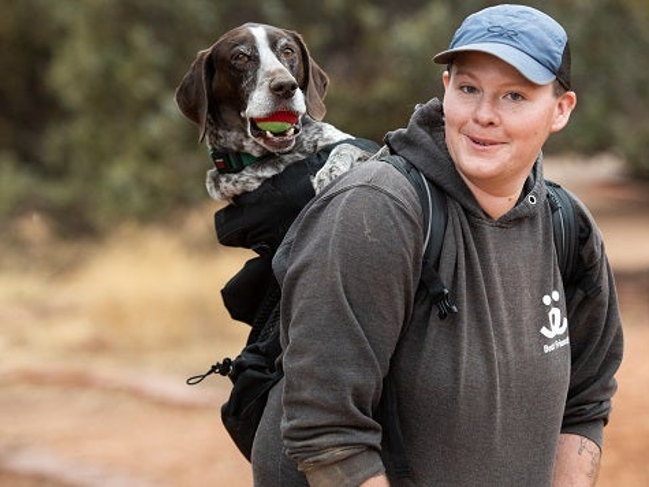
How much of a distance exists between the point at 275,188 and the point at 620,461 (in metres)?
7.33

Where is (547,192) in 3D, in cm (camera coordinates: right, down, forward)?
(44, -10, 455)

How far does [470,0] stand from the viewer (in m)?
25.8

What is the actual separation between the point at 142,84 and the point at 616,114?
7940 millimetres

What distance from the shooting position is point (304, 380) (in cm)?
388

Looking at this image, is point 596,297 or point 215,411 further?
point 215,411

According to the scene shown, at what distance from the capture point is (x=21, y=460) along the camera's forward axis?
1379 centimetres

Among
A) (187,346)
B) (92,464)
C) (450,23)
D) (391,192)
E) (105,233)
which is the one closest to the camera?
(391,192)

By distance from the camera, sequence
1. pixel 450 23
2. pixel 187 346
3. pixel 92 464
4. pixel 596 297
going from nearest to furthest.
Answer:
pixel 596 297 < pixel 92 464 < pixel 187 346 < pixel 450 23

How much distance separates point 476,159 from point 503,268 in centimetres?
20

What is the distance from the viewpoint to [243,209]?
4795 millimetres

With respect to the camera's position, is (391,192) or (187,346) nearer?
(391,192)

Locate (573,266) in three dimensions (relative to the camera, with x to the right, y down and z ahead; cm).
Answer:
(49, 4, 459)

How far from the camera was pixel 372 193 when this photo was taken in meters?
3.91

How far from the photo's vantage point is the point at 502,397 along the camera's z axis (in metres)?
4.11

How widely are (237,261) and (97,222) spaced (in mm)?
8505

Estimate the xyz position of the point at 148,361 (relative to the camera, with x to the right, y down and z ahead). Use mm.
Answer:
(-1476, 990, 19423)

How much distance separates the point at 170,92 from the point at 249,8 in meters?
1.36

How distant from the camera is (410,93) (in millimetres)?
25085

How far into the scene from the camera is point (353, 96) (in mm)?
25217

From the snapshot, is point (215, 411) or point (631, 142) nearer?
point (215, 411)

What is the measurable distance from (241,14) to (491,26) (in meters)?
21.9

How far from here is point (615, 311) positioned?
4826mm
